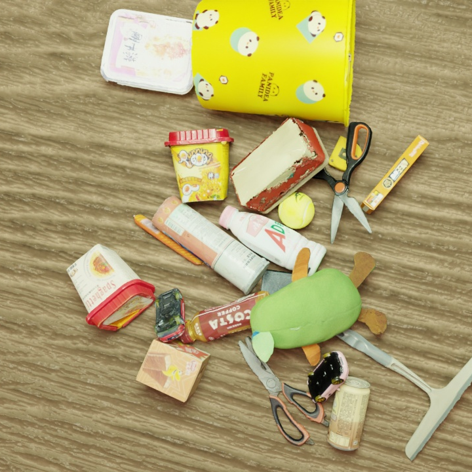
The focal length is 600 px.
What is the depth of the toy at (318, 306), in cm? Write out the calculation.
Edge pixels: (249, 320), (387, 320)
Real size across the view ≈ 23.3 cm
Size in the image = 387 − 249 = 138 px
Depth = focal length × real size / size in the image = 600 × 23.3 / 138 = 101.3 cm
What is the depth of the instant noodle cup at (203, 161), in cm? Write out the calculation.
Edge pixels: (199, 129), (199, 201)
Real size across the view ≈ 13.0 cm
Size in the image = 201 − 129 = 72 px
Depth = focal length × real size / size in the image = 600 × 13.0 / 72 = 108.3 cm
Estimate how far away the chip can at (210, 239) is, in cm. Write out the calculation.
Edge pixels: (160, 205), (260, 279)
Real size across the view ≈ 22.3 cm
Size in the image = √((260 − 160)² + (279 − 205)²) = 124 px
Depth = focal length × real size / size in the image = 600 × 22.3 / 124 = 107.9 cm
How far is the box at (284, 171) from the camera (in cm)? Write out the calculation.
Edge pixels: (239, 204), (317, 132)
Real size across the view ≈ 18.2 cm
Size in the image = √((317 − 239)² + (204 − 132)²) = 106 px
Depth = focal length × real size / size in the image = 600 × 18.2 / 106 = 103.0 cm
